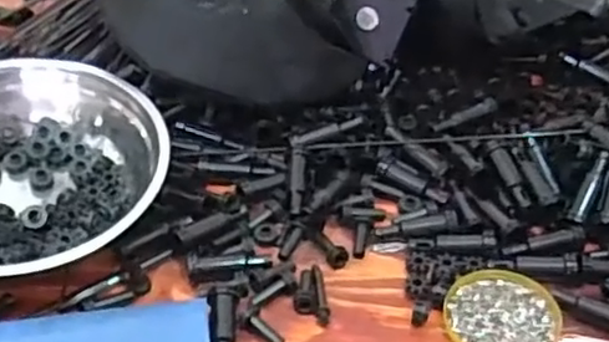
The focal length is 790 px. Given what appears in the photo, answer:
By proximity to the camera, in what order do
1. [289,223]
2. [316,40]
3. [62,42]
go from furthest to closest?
[62,42] > [316,40] > [289,223]

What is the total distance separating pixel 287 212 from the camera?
2.158 ft

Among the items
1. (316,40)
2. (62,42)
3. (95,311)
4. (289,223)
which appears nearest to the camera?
(95,311)

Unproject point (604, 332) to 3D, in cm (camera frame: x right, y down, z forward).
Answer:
(22.1, 12.0, 57.3)

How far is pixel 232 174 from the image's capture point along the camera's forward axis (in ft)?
2.236

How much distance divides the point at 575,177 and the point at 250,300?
28.6 cm

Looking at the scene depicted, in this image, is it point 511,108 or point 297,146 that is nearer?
point 297,146

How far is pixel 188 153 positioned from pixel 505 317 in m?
0.304

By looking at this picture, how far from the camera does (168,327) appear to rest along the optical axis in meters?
0.554

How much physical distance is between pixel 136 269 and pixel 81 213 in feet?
0.225

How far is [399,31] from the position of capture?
75.5 centimetres

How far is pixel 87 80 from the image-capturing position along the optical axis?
0.634 meters

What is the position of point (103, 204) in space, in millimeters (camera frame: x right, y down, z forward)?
(-162, 28, 639)

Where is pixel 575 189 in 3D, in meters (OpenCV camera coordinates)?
(0.222, 0.016, 0.646)

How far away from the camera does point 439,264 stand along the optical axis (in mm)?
615

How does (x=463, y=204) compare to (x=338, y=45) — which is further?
(x=338, y=45)

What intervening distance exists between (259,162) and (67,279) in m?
0.198

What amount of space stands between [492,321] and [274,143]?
25.2cm

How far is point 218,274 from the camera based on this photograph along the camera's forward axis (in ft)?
1.982

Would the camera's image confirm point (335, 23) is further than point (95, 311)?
Yes

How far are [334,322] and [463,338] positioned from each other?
96 mm

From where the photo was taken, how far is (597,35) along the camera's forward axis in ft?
2.734

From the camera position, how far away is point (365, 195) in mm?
671
